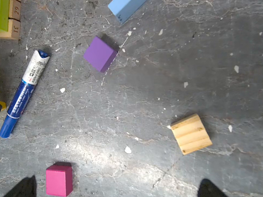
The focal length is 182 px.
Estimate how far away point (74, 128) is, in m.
0.239
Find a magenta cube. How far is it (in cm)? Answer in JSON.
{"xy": [58, 179], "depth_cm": 22.7}
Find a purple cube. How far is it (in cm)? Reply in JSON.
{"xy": [101, 53], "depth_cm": 21.4}
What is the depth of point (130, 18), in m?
0.220
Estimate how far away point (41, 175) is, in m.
0.253
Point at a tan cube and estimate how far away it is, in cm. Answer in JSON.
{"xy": [192, 134], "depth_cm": 18.2}
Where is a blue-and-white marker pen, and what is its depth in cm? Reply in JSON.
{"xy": [24, 91], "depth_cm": 24.4}
